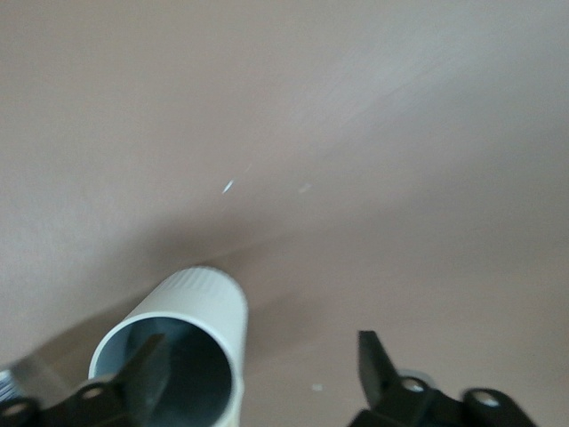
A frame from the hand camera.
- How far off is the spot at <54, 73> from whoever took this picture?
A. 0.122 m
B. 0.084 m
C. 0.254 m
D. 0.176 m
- C.
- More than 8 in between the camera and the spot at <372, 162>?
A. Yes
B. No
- A.
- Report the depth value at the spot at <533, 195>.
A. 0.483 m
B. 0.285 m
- B.
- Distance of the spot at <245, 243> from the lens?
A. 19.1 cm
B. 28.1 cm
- B.
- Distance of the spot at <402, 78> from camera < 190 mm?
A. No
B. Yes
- A.
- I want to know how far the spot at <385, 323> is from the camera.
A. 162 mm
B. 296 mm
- B.
